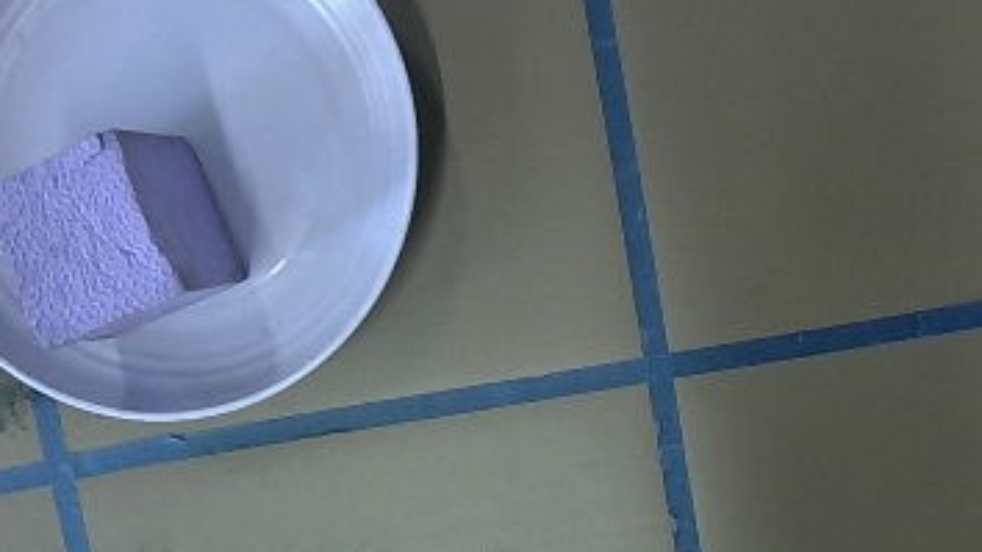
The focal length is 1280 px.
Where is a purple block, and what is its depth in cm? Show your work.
Location: (109, 228)
Edge pixels: (16, 273), (209, 189)
Span in pixels = sqrt((209 - 16)^2 + (273 - 189)^2) = 210 px
True span: about 7.4 cm
Distance = focal length * true span / span in pixels = 1280 * 7.4 / 210 = 45.1 cm
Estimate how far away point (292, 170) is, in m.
0.485
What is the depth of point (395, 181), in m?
0.470
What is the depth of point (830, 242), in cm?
47.4
